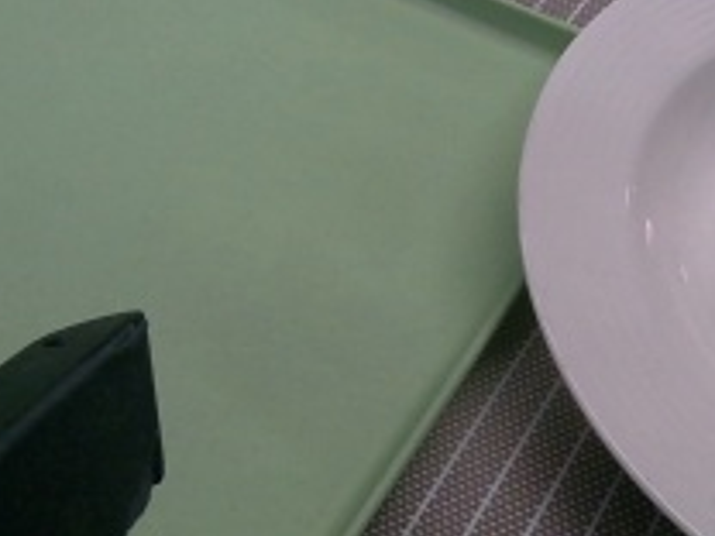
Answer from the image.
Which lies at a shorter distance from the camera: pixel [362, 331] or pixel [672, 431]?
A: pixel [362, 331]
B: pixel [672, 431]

B

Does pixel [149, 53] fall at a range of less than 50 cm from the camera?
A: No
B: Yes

B

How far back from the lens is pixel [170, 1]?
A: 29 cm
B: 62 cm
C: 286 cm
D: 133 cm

A

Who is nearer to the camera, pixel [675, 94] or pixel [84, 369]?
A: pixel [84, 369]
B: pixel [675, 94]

A

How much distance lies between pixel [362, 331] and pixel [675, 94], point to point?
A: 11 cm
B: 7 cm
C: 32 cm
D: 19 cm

A

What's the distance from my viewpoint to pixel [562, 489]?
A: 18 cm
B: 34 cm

A

